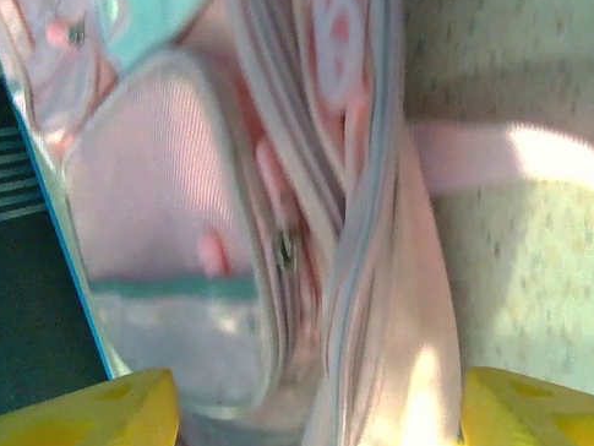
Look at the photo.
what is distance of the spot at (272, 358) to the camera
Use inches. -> Roughly 6.9 inches.
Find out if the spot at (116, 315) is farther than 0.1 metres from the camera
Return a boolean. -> true
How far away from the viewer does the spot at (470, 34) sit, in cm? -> Depth: 14.6 centimetres.
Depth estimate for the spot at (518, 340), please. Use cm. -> The spot at (518, 340) sits about 16.3 centimetres away.
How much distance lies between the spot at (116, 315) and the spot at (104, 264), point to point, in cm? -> It's about 3.2 centimetres.
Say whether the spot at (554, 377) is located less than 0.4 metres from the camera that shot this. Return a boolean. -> true
